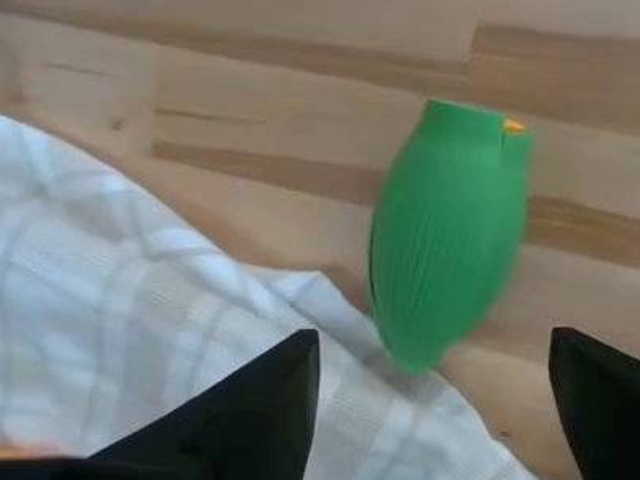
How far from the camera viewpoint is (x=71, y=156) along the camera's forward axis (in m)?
0.223

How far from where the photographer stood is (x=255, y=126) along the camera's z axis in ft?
0.676

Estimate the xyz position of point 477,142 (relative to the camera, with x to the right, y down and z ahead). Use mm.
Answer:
(45, -28, 144)

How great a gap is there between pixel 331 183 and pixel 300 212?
1.7cm

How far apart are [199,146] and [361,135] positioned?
6.6 cm

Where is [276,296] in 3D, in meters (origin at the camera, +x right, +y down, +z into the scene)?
(-0.015, 0.021, 0.194)

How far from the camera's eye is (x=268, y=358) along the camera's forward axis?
89mm

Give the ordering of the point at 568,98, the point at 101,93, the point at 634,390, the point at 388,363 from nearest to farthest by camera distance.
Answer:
the point at 634,390 → the point at 568,98 → the point at 388,363 → the point at 101,93

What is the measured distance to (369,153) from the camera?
0.194 metres

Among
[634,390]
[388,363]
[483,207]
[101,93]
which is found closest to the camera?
[634,390]

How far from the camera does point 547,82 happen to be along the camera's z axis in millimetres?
170

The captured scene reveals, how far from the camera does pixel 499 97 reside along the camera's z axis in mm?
176

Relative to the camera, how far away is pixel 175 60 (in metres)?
0.212

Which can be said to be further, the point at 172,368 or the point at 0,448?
the point at 0,448

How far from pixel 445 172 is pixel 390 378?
85 mm

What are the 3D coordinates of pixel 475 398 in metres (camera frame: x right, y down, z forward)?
(0.061, 0.063, 0.195)

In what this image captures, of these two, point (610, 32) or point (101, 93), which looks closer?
point (610, 32)

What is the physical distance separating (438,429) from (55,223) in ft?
0.515

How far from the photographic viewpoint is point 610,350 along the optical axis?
0.280ft

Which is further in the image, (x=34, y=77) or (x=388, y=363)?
(x=34, y=77)

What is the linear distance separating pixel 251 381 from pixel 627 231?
0.492 feet

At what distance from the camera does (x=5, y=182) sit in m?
0.213

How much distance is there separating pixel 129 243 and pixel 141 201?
2.0cm
